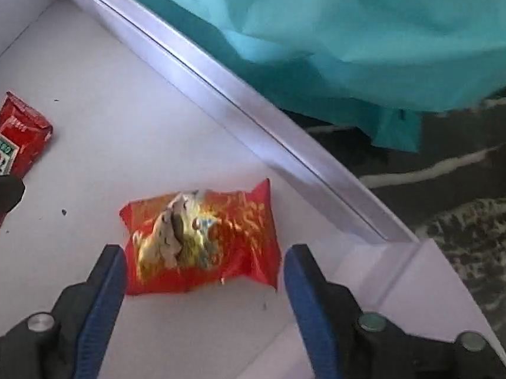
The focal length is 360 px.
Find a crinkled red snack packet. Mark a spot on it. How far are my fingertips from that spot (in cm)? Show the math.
Where the fingertips would meet: pixel (207, 240), depth ~ 12.9 cm
Crinkled red snack packet: pixel (202, 243), depth ~ 13.9 cm
Ahead = object depth - fingertip depth = 13.9 - 12.9 = 1.0 cm
Right of the fingertips ~ -0.2 cm
Down from the fingertips ~ 0.4 cm
Distance = sqrt(ahead**2 + right**2 + down**2) = sqrt(1.0**2 + (-0.2)**2 + 0.4**2) = 1.1 cm
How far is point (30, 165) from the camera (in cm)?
16.4
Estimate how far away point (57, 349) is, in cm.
6.6
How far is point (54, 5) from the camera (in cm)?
18.4
